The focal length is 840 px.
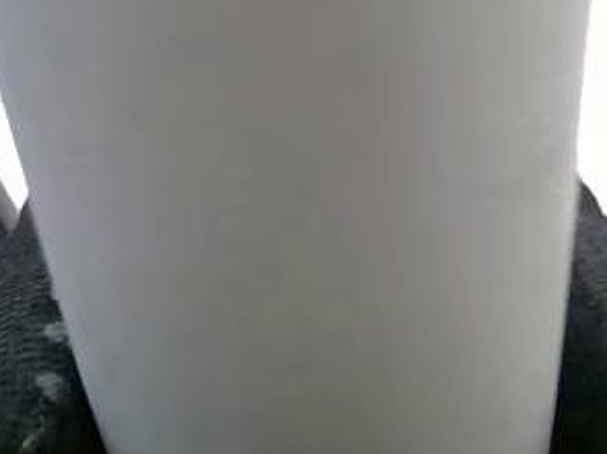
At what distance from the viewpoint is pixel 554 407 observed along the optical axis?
6.5cm

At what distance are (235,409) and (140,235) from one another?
0.01 metres

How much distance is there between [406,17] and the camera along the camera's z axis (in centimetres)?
4.8

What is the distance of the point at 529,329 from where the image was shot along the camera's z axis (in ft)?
0.19

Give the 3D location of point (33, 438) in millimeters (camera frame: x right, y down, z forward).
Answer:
(-18, 14, 57)

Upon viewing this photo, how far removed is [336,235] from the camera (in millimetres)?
50

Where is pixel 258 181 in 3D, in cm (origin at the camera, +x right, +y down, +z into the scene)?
(-0.3, -0.3, 4.9)

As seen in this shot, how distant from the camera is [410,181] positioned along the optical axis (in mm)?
50

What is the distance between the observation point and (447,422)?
0.186ft

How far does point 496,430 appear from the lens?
0.06 meters

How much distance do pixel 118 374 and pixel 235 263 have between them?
0.041ft

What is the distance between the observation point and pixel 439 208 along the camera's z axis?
51mm

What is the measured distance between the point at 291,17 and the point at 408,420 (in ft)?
0.09

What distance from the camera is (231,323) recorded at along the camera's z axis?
0.168 feet

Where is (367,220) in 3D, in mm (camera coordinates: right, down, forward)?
(4, 0, 50)

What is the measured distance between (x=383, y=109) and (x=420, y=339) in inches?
0.57

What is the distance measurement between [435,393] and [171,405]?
0.055 ft
